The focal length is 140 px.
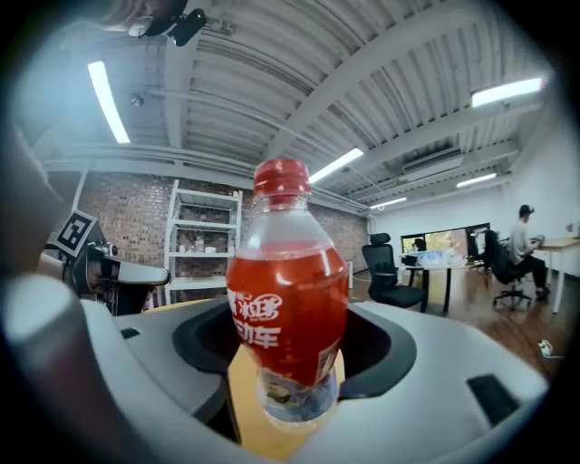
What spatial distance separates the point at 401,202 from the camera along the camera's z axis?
3927mm

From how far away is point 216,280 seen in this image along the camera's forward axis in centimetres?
182.5

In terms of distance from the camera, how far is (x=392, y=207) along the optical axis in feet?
13.767

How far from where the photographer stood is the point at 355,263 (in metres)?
4.604

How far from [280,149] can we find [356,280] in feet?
12.746

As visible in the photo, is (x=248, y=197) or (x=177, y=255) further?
(x=248, y=197)

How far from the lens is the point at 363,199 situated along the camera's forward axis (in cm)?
476.7

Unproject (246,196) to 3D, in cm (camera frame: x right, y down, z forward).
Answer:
(-89.9, -70.3, 267.4)

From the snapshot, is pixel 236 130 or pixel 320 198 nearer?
pixel 236 130

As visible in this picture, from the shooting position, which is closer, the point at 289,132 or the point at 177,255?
the point at 177,255

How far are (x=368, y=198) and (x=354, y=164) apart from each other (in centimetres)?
228.4

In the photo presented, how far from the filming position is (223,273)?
2.189 m

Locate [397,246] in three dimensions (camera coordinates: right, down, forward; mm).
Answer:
(3930, 569, 4316)

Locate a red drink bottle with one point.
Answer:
(285, 290)

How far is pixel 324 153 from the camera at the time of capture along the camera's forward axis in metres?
2.504

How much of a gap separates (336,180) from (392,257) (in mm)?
2316

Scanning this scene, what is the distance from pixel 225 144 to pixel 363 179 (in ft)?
11.523

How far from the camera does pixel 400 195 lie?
155.82 inches
